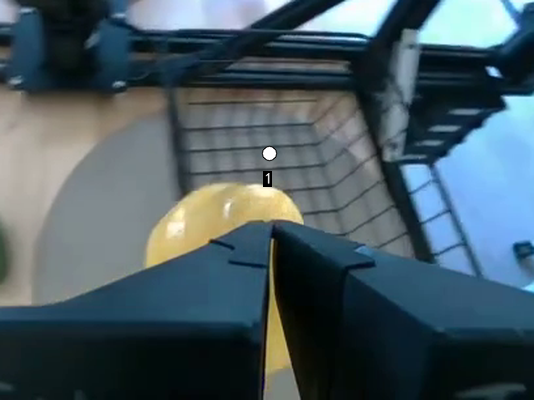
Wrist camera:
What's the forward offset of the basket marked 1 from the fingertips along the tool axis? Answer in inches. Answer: 15.1
